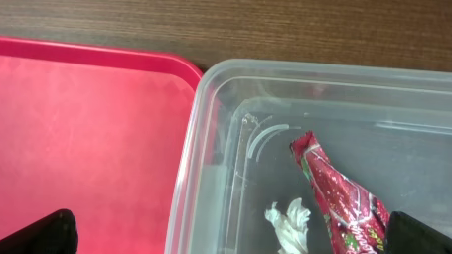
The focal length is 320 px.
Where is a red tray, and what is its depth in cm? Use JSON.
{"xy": [51, 119], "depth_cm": 27.4}
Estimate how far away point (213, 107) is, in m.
0.158
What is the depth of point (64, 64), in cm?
28.0
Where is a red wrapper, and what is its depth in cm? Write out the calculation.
Position in the image: (356, 213)
Opposite edges: (325, 219), (376, 199)
Span in the image = √((376 - 325)² + (219 - 199)²) = 55 px
Real span ≈ 3.7 cm
Distance = focal length · real span / span in the image = 320 · 3.7 / 55 = 21.5 cm
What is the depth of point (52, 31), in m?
0.291
